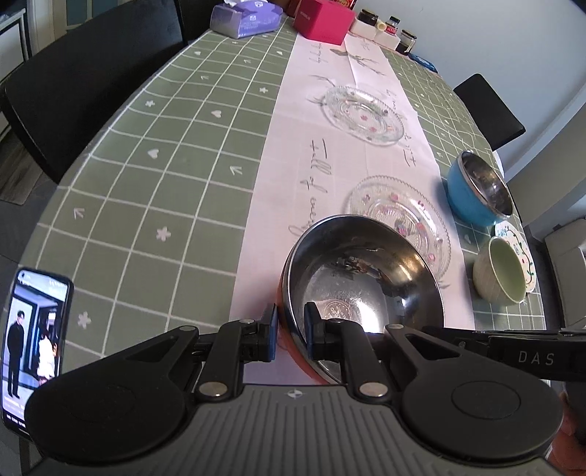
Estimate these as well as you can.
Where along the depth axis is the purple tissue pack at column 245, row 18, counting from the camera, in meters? 0.44 meters
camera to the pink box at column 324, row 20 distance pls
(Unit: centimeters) 53 centimeters
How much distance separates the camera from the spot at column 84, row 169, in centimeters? 23 centimeters
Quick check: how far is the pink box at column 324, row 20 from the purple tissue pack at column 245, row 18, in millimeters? 229 millimeters
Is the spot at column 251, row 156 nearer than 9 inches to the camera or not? No
